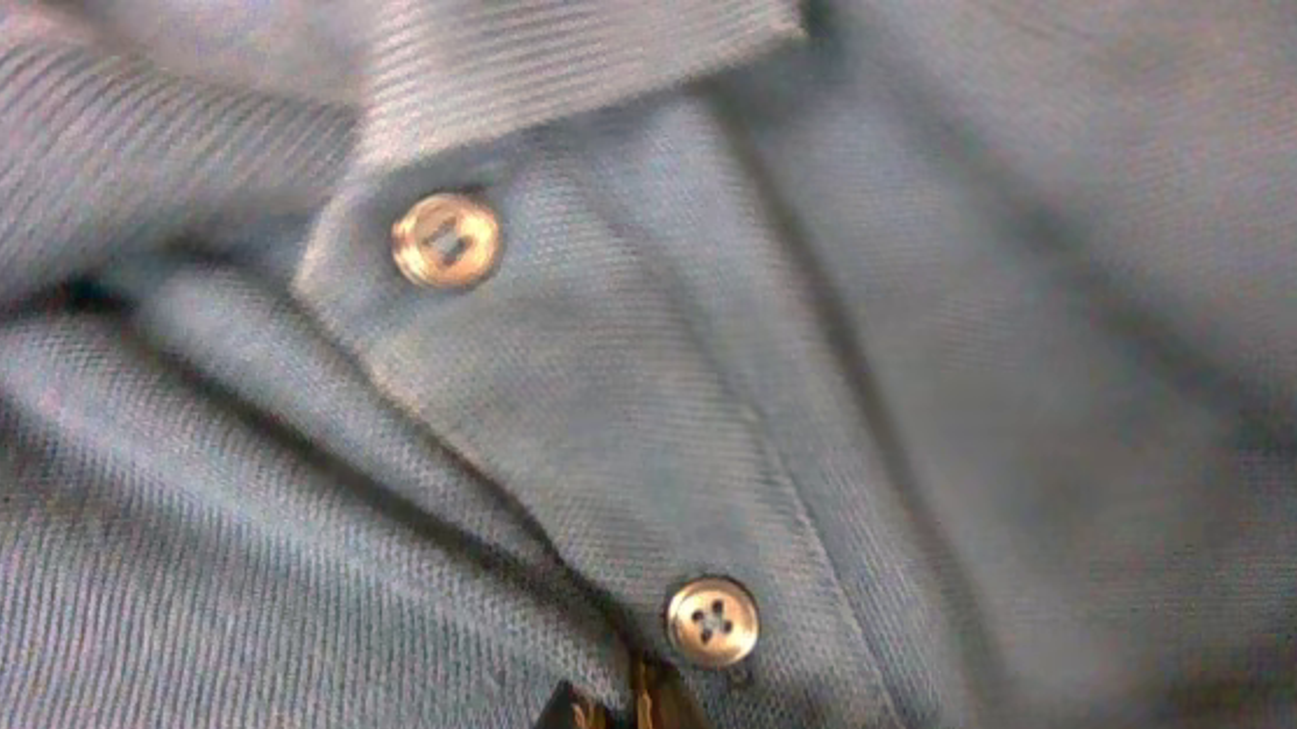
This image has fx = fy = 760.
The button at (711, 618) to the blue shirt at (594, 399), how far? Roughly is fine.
0.03 m.
